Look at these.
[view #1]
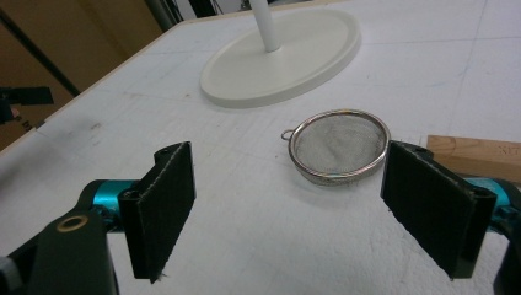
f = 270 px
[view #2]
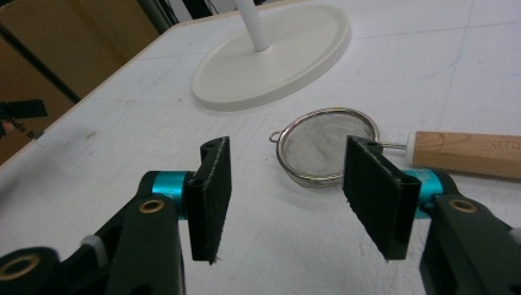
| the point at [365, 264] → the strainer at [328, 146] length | 9 cm |
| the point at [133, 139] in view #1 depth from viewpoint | 33 cm |
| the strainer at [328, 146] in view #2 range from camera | 20 cm |
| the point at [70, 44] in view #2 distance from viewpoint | 161 cm |
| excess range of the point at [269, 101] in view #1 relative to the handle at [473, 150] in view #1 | 13 cm |
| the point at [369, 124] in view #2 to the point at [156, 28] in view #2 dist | 211 cm |
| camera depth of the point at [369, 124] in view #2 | 19 cm |
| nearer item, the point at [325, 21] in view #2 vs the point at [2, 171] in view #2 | the point at [325, 21] in view #2 |
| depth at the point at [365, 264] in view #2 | 13 cm |
